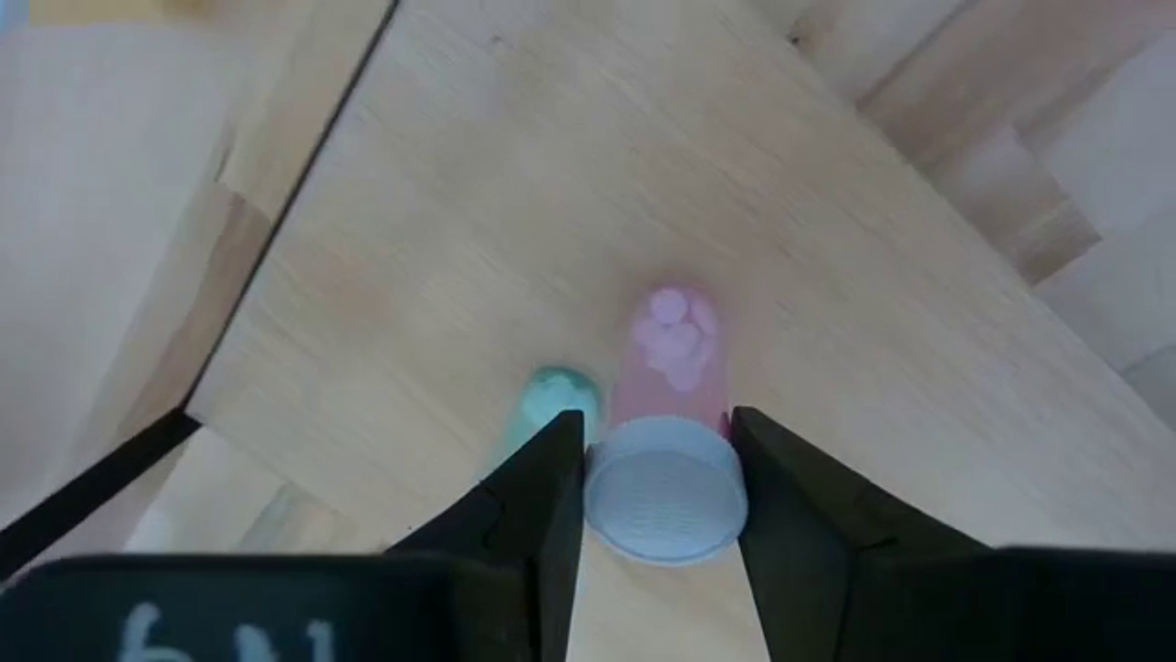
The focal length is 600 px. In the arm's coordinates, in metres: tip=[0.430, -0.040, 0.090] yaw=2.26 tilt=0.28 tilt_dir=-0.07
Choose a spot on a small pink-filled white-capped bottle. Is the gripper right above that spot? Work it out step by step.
Small pink-filled white-capped bottle: at (664, 490)
Spot straight below the gripper: (649, 434)
Offset right in the image ≈ 0.004 m
Offset up in the image ≈ 0.006 m (measured parallel to the ground, though from here the point appears below the landing spot)
Image right, in the arm's axes = (cos(yaw), sin(yaw)) = (cos(2.26), sin(2.26)) = (-0.636, 0.772)
Image up, in the arm's axes = (-sin(yaw), cos(yaw)) = (-0.772, -0.636)
Move = offset right × image right + offset up × image up = 0.004 × (-0.636, 0.772) + 0.006 × (-0.772, -0.636) = (-0.007, -0.001) m
Target = tip + move = (0.430, -0.040) + (-0.007, -0.001) = (0.423, -0.041) m
Length of the move = √((-0.007)² + (-0.001)²) = 0.007 m
Lined up (within 0.02 m)? 0.007 < 0.02, so yes
